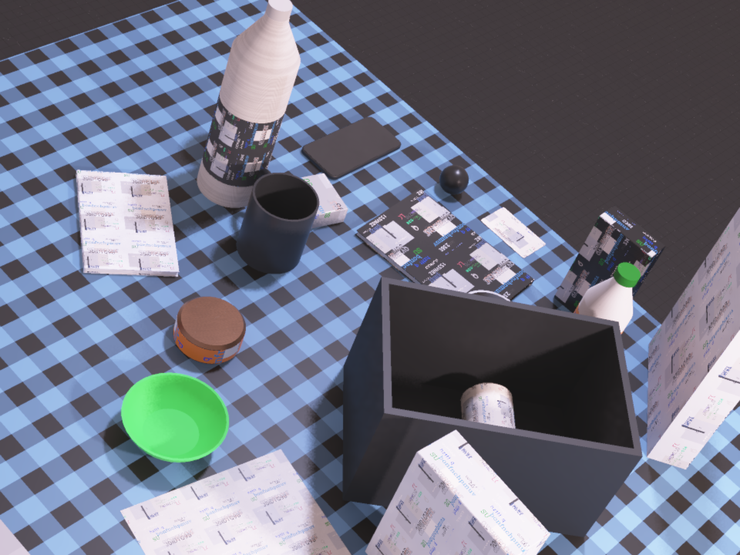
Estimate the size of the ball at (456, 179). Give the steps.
Real size ~ 4.1 cm
Edges: (439, 179), (468, 179)
Size in the image = 468 - 439 = 29 px
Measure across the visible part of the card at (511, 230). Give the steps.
Real size ~ 8.4 cm
Edges: (492, 213), (534, 251)
Size in the image = sqrt((534 - 492)**2 + (251 - 213)**2) = 57 px
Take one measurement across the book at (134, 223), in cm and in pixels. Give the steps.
Real size ~ 11.9 cm
Edges: (79, 223), (172, 223)
Size in the image = 172 - 79 = 93 px
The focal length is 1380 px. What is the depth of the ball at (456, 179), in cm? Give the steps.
Depth = focal length * real size / size in the image = 1380 * 4.1 / 29 = 195.1 cm
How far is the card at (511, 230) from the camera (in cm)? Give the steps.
Depth = focal length * real size / size in the image = 1380 * 8.4 / 57 = 203.4 cm
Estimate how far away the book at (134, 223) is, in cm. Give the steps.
Depth = focal length * real size / size in the image = 1380 * 11.9 / 93 = 176.6 cm
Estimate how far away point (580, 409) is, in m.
1.710
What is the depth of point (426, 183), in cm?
200.4
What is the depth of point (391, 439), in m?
1.503
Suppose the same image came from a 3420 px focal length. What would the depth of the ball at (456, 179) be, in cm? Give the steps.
Depth = focal length * real size / size in the image = 3420 * 4.1 / 29 = 483.5 cm
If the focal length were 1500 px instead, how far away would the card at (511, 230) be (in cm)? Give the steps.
Depth = focal length * real size / size in the image = 1500 * 8.4 / 57 = 221.1 cm
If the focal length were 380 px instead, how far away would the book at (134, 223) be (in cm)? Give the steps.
Depth = focal length * real size / size in the image = 380 * 11.9 / 93 = 48.6 cm
